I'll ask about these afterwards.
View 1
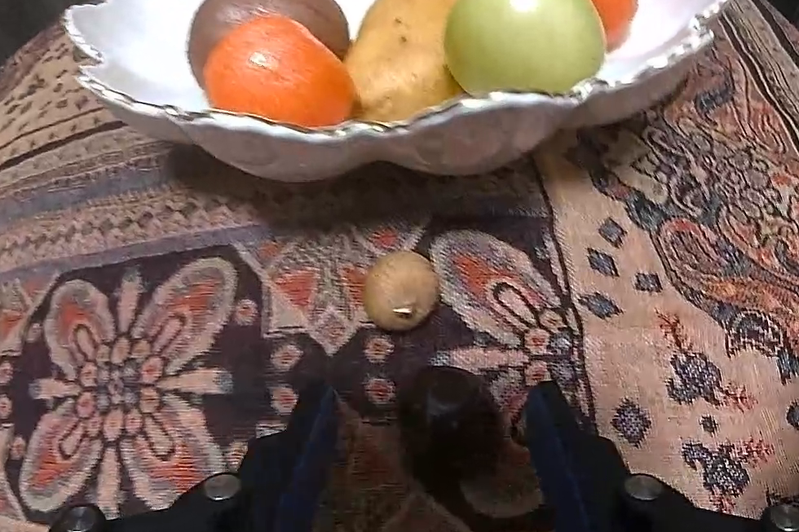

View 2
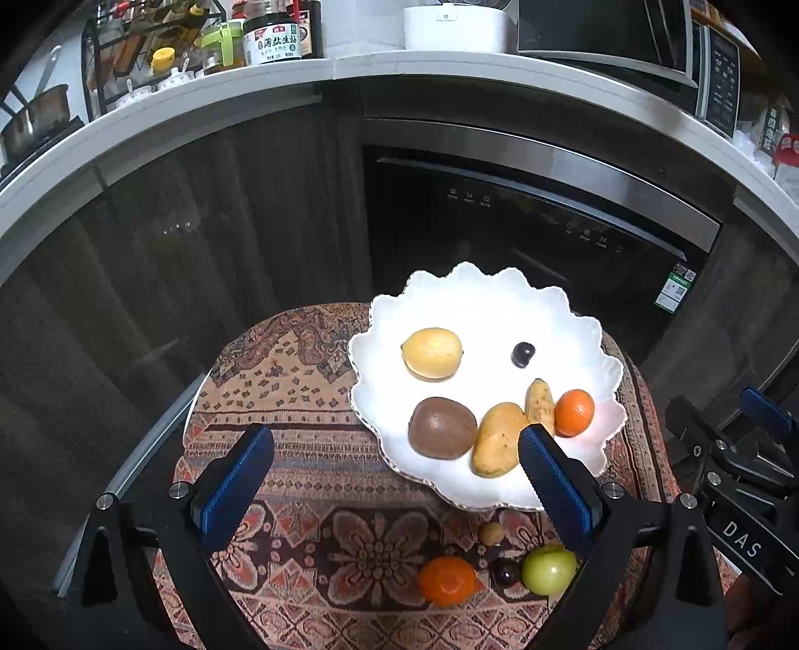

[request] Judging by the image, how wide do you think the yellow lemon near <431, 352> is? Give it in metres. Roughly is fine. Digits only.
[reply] 0.06
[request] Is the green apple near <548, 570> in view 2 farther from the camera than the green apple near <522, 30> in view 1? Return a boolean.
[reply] true
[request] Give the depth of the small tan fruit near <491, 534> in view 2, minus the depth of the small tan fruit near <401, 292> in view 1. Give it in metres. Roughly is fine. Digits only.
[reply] 0.08
